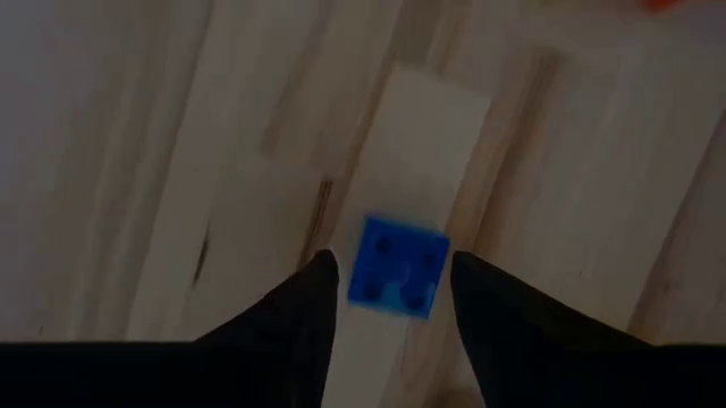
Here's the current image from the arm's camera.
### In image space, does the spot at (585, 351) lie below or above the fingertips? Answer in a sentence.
The spot at (585, 351) appears below the fingertips in the picture.

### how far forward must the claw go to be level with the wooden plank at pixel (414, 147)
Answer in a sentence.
Only counting the approach direction, the wooden plank at pixel (414, 147) is forward of the fingertip plane by 4.9cm.

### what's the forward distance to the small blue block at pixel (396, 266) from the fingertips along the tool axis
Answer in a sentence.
The forward offset of the small blue block at pixel (396, 266) from the gripper's fingertips along the tool axis is 1.7cm.

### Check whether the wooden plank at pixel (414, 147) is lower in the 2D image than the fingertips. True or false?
False.

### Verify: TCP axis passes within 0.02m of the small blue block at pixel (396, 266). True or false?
true

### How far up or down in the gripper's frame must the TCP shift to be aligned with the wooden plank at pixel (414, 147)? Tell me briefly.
Move the gripper 2.7cm up.

